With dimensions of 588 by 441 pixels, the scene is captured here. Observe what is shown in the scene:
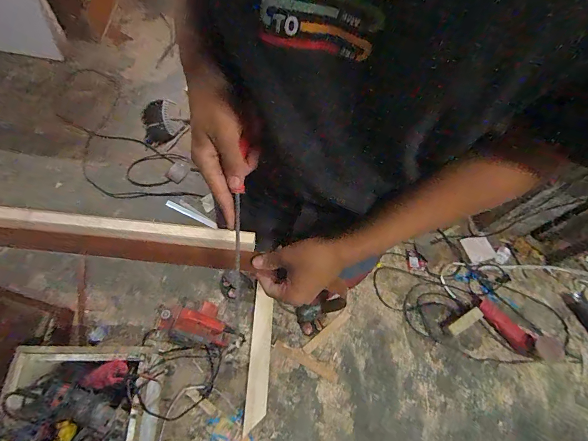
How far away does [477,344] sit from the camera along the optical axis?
131.9 cm

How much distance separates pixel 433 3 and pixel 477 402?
4.543ft

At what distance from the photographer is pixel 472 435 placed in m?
1.187

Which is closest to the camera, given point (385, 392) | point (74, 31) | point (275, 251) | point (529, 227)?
point (275, 251)

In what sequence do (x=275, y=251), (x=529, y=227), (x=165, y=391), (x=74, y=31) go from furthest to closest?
(x=74, y=31) > (x=529, y=227) > (x=165, y=391) > (x=275, y=251)

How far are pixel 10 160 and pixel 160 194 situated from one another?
0.686 meters

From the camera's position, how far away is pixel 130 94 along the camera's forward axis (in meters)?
1.729

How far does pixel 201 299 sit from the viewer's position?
4.096 feet

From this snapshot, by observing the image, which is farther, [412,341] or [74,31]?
[74,31]

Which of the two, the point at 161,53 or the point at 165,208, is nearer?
the point at 165,208

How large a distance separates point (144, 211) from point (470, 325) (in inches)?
58.04

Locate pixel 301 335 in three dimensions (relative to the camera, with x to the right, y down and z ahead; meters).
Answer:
(0.027, 0.445, 1.252)

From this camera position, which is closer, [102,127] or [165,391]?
[165,391]

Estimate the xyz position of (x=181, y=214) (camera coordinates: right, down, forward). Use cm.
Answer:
(-53.1, -2.9, 147.9)

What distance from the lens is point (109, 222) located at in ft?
1.430

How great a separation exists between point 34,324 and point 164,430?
55.4cm

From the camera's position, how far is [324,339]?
1.259 metres

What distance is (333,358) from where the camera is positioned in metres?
1.235

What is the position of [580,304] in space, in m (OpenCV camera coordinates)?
(1.231, 0.361, 1.459)

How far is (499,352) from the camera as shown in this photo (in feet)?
4.330

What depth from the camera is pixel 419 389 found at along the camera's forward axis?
4.061 ft

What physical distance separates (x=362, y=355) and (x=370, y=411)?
0.622ft

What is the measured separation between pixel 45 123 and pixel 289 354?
150.7cm
